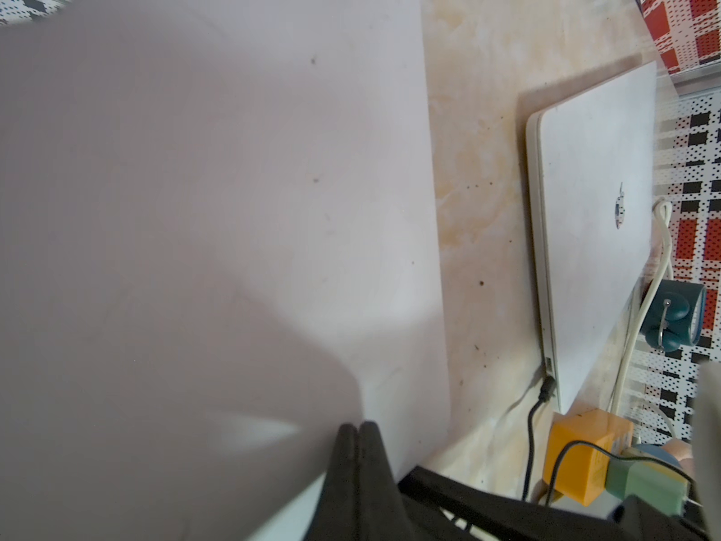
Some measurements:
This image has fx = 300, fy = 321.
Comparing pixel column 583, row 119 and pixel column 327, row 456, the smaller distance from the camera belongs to pixel column 327, row 456.
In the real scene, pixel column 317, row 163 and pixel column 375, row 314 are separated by 47 mm, point to point.
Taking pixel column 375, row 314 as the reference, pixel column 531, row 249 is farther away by 96 mm.
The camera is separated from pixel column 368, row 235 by 94 mm.
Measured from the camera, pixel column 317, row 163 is 80 mm away.
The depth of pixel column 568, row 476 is 245 mm.
